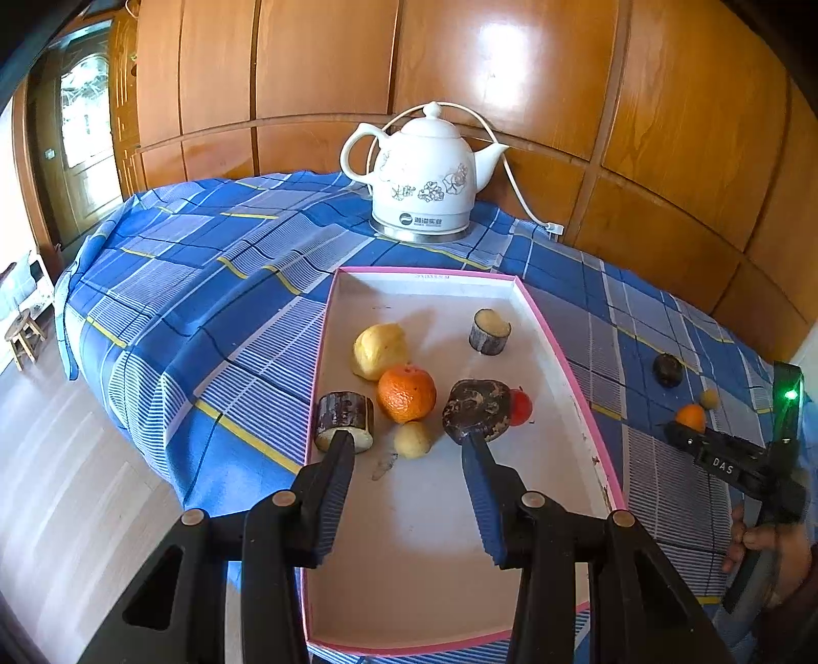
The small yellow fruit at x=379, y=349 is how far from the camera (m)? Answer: about 0.22 meters
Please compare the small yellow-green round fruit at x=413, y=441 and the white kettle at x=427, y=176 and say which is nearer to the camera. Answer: the small yellow-green round fruit
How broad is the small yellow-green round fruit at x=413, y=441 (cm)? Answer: about 2 centimeters
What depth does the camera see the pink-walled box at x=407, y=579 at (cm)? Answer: about 14 centimeters
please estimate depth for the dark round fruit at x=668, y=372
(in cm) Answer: about 26 centimeters
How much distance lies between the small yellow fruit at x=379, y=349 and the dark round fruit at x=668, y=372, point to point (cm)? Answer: about 32 centimeters
